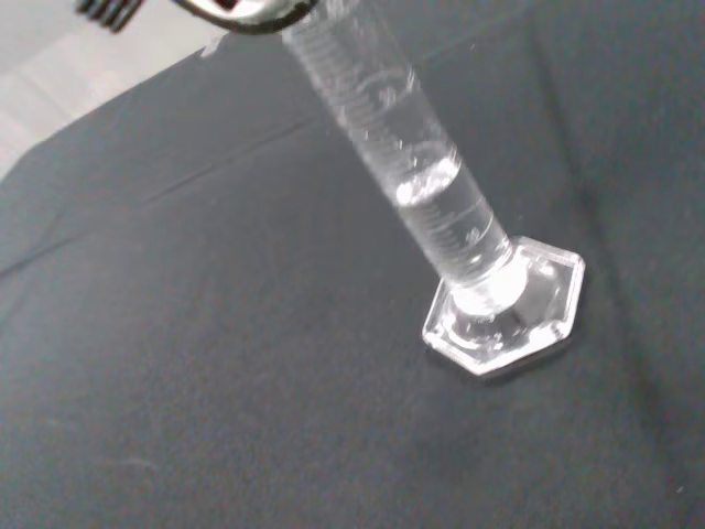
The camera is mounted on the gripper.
What's the 3D distance the spot at pixel (143, 403) to the cylinder at (419, 177)?
Answer:
~8.0 inches.
Need depth of the spot at pixel (116, 495) from the camera.
Answer:
~11.7 inches.
